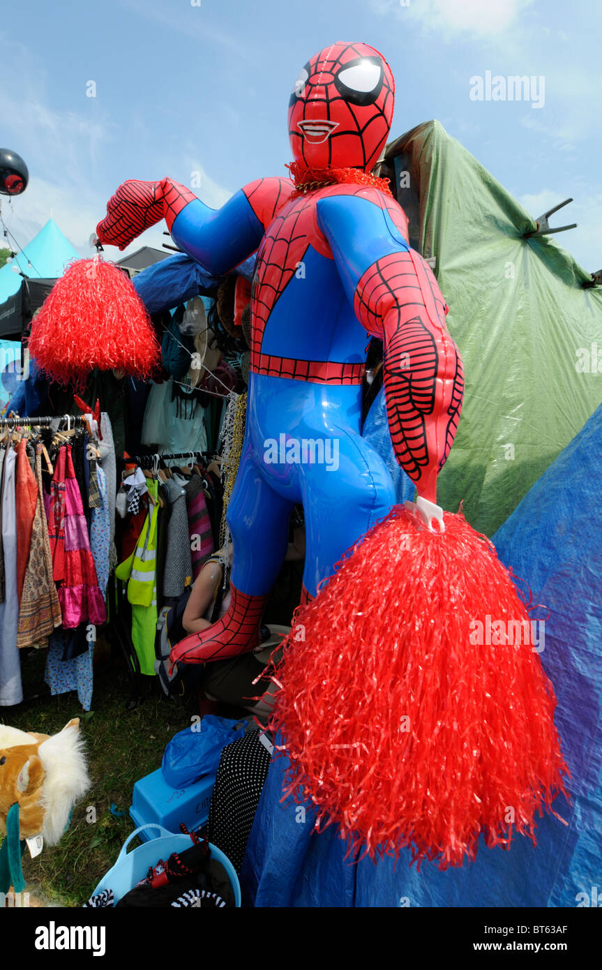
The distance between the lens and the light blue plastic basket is 184 cm.
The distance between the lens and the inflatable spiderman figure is 143 cm.
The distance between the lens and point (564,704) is 123 cm.
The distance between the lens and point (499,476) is 202 cm.
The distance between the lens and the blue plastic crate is 217 cm.
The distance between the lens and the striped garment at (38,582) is 253 cm.
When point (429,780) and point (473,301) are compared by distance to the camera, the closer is point (429,780).
